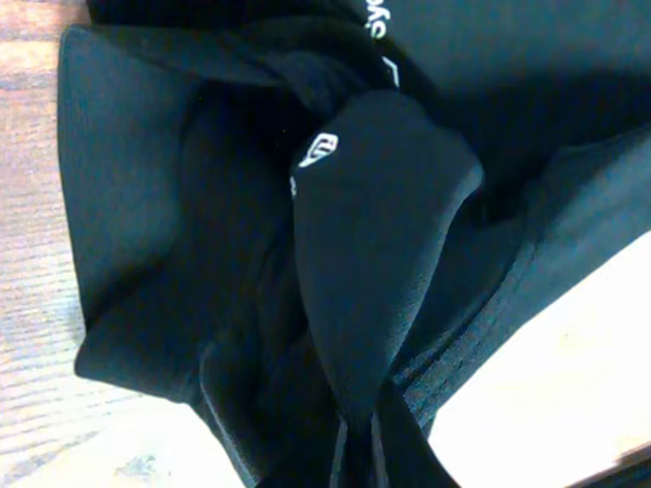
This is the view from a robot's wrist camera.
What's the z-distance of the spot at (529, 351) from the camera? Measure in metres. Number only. 0.320
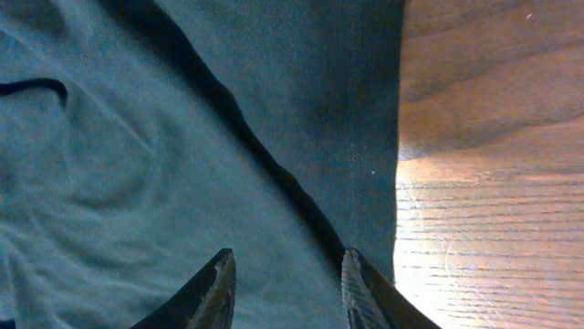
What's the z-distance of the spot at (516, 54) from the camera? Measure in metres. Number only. 0.106
